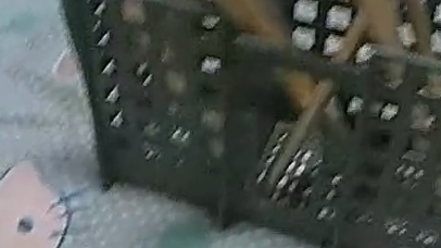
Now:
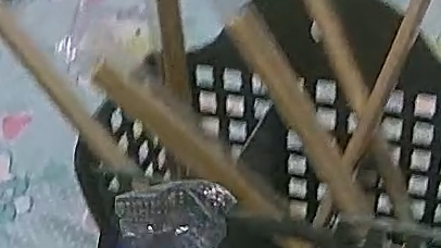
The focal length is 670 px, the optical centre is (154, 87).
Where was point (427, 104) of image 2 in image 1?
out of view
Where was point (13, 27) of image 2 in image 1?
out of view
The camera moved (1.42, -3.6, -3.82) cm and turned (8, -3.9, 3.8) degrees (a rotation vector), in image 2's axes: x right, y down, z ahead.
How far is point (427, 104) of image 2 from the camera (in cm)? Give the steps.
Match in image 1: out of view, so can't triangulate
Estimated depth ≈ 27.3 cm
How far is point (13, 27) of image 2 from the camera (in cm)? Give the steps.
Match in image 1: out of view, so can't triangulate
Estimated depth ≈ 25.7 cm
